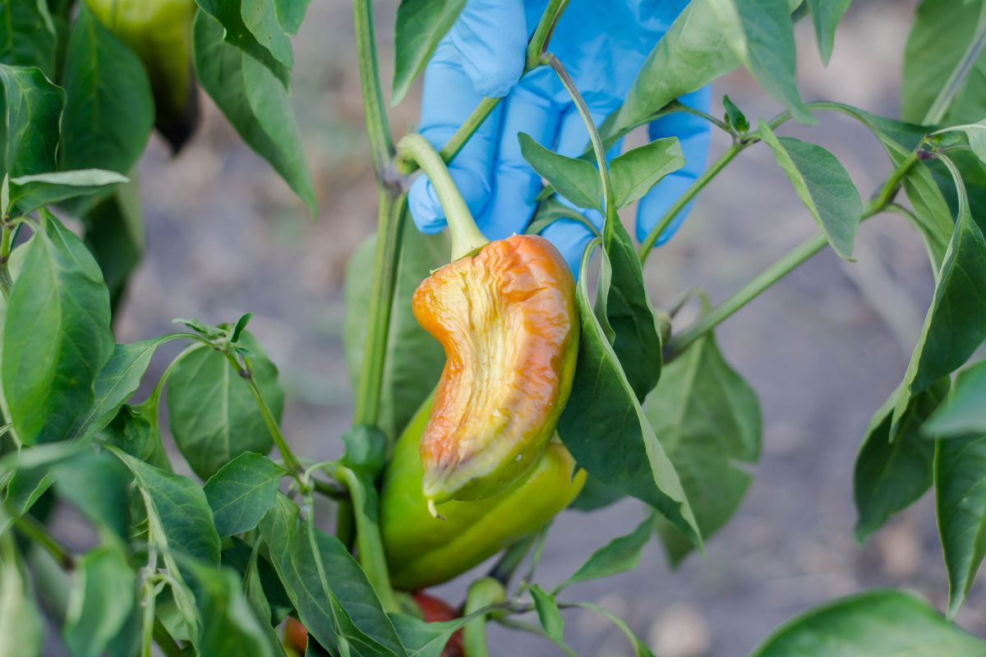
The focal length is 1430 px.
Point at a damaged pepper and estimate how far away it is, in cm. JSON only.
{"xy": [496, 365], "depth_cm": 44.4}
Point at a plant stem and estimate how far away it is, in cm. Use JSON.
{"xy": [780, 268], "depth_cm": 52.0}
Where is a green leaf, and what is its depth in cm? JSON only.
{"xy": [617, 425], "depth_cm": 45.0}
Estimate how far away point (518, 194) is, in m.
0.586
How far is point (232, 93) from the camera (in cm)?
53.4
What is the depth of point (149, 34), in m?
0.588
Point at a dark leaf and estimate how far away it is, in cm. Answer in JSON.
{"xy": [252, 103], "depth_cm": 51.2}
